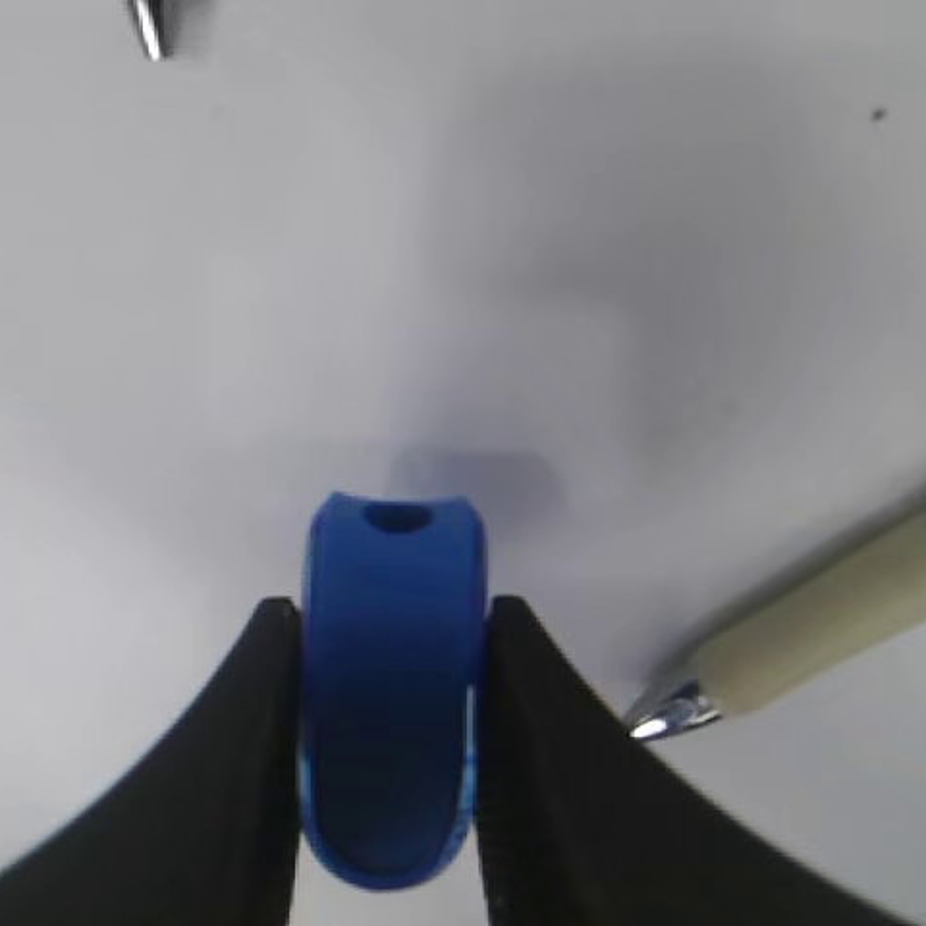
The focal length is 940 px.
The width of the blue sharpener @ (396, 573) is 0.7 inches.
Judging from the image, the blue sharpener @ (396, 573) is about 1.6 inches long.
